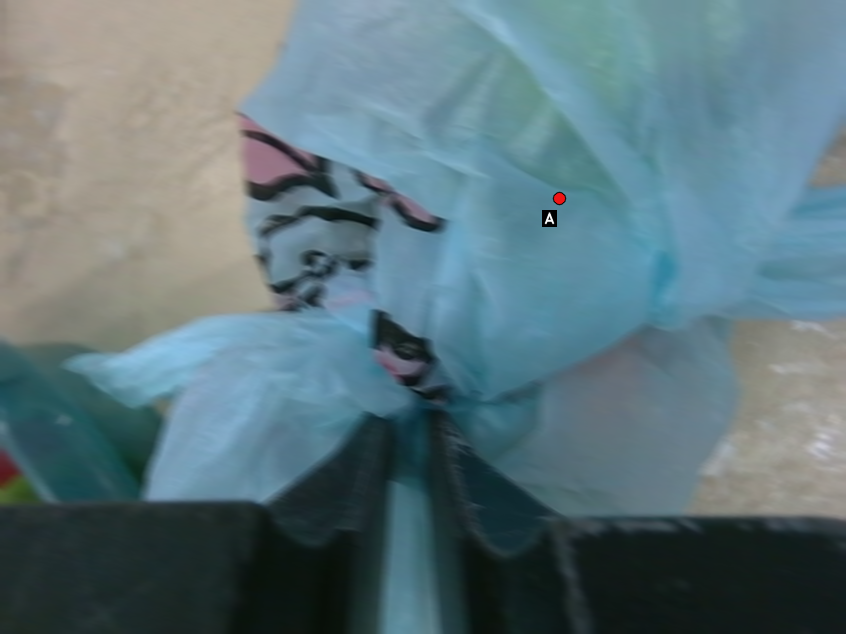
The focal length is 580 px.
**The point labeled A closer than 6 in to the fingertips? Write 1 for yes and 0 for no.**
1

